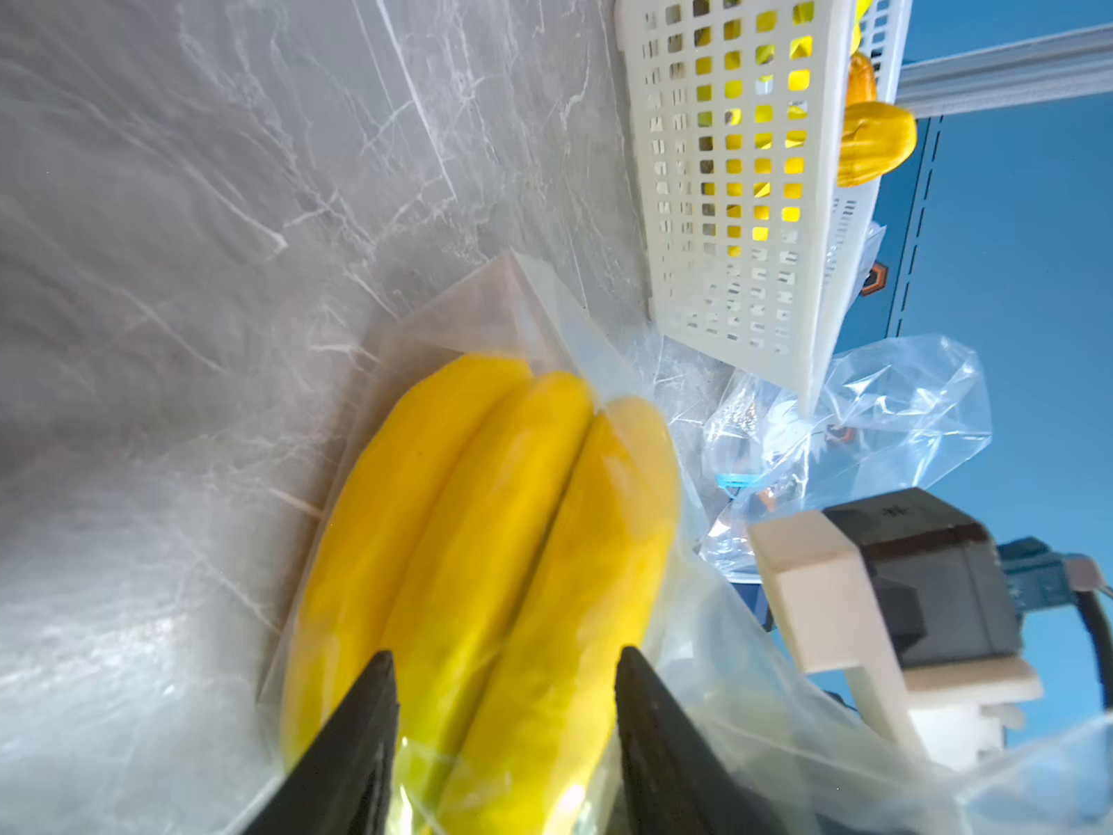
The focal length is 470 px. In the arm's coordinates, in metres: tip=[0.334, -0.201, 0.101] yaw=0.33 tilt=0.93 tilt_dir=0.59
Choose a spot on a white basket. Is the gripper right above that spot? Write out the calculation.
White basket: at (736, 71)
Where the gripper would land: (366, 583)
Error right in the picture ≈ 0.183 m
Error up in the picture ≈ 0.154 m
Picture right, in the arm's axes = (cos(yaw), sin(yaw)) = (cos(0.33), sin(0.33)) = (0.946, 0.324)
Picture up, in the arm's axes = (-sin(yaw), cos(yaw)) = (-0.324, 0.946)
Move = error right × picture right + error up × picture up = 0.183 × (0.946, 0.324) + 0.154 × (-0.324, 0.946) = (0.123, 0.205) m
New position = tip + move = (0.334, -0.201) + (0.123, 0.205) = (0.457, 0.004) m
Length of the move = √(0.123² + 0.205²) = 0.239 m
Lined up (within 0.02 m)? 0.239 ≥ 0.02, so no
